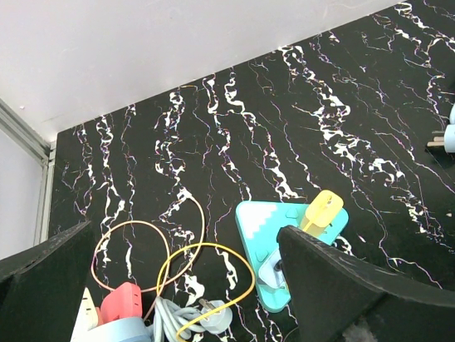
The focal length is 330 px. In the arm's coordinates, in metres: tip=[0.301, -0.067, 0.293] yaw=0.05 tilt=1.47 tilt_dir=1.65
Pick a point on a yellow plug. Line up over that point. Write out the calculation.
Yellow plug: at (326, 205)
Where the gripper would land: (261, 338)
Offset right in the picture ≈ 0.093 m
Offset up in the picture ≈ 0.115 m
Picture right, in the arm's axes = (cos(yaw), sin(yaw)) = (cos(0.05), sin(0.05)) = (0.999, 0.050)
Picture up, in the arm's axes = (-sin(yaw), cos(yaw)) = (-0.050, 0.999)
Move = offset right * picture right + offset up * picture up = 0.093 * (0.999, 0.050) + 0.115 * (-0.050, 0.999) = (0.087, 0.120) m
Target = tip + move = (0.301, -0.067) + (0.087, 0.120) = (0.388, 0.053) m
Distance to move = sqrt(0.087^2 + 0.120^2) = 0.148 m
Lined up to begin with (within 0.02 m)? 0.148 >= 0.02, so no
